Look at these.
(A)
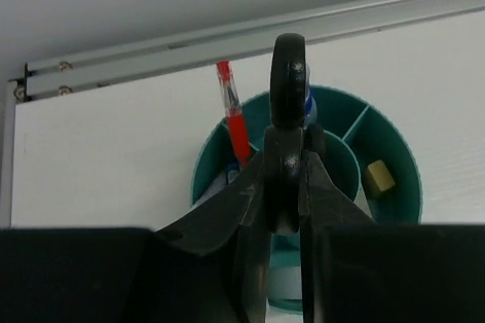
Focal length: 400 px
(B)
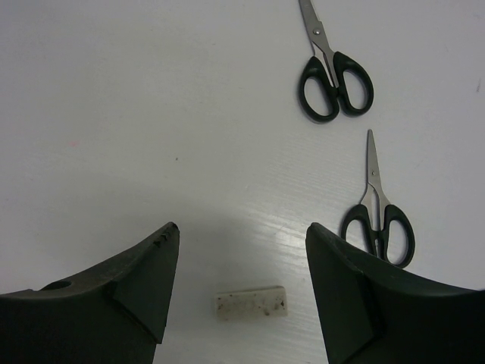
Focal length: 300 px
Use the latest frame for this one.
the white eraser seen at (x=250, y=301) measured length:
0.052 m
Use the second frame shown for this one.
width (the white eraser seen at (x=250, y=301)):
0.020 m
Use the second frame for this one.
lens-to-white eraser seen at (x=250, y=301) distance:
0.220 m
